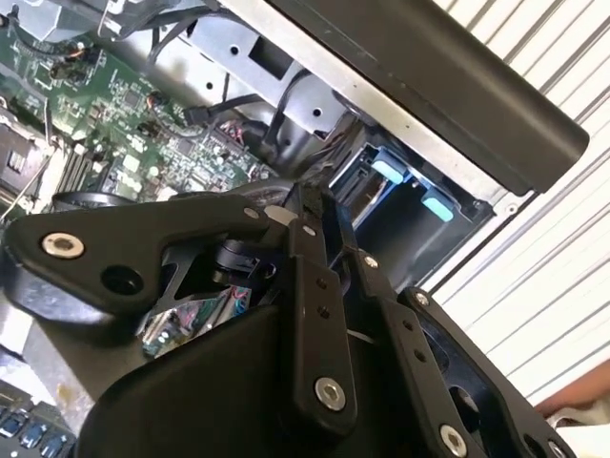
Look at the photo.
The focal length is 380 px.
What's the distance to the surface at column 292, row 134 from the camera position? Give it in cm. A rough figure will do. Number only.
33
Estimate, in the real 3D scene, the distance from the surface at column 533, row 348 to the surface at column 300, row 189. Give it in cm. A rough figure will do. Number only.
38
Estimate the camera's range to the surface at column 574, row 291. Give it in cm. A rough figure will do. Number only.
36
